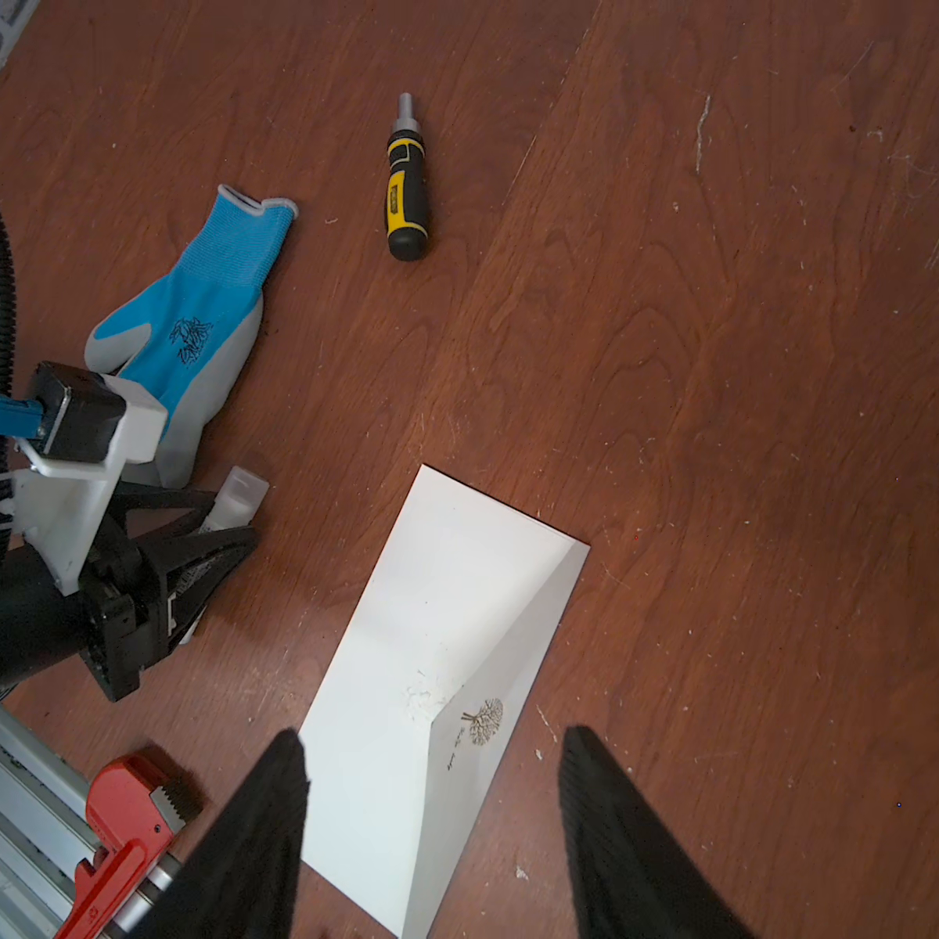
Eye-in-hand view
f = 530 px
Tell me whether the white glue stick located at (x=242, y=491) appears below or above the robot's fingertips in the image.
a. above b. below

a.

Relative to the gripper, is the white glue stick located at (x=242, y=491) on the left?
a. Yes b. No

a.

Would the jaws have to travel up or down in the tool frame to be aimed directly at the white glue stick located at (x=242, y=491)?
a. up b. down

b.

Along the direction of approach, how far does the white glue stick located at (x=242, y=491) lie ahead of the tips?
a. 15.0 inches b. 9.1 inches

b.

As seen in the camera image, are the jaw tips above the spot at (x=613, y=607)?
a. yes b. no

b.

